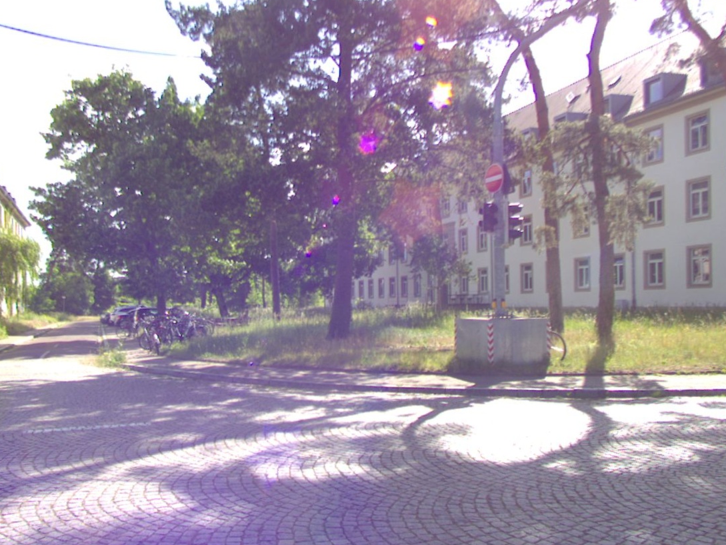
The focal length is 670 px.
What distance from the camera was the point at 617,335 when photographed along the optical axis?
20.1 metres

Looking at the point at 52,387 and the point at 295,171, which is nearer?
the point at 52,387

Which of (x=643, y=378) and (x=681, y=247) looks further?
(x=681, y=247)

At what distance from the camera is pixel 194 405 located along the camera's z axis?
9.87m

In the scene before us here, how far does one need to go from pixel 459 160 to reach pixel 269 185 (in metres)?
8.34

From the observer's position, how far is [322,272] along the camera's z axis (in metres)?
54.8

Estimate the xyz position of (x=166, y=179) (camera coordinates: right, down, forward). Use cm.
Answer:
(-870, -403, 2863)

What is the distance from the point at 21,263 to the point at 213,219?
27.4m

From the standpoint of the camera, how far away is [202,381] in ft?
45.3

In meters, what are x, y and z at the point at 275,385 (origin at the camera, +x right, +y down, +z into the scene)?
(-1.75, 2.18, 12.95)

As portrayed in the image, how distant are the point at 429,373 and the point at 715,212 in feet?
97.3

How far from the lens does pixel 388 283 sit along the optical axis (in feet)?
245

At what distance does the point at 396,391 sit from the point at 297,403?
8.04 ft

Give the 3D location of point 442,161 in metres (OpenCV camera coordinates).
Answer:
(2.49, -3.50, 22.48)

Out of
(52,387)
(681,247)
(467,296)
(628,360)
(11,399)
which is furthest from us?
(467,296)

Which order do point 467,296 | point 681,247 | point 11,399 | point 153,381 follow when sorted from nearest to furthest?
point 11,399 → point 153,381 → point 681,247 → point 467,296

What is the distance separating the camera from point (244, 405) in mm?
9810

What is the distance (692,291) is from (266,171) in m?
29.3

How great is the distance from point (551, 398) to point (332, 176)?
316 inches

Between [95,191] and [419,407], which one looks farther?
[95,191]

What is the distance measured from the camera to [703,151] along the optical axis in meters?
38.4

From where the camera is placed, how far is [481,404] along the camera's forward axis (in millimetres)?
10086

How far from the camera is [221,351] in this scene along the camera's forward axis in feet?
60.2
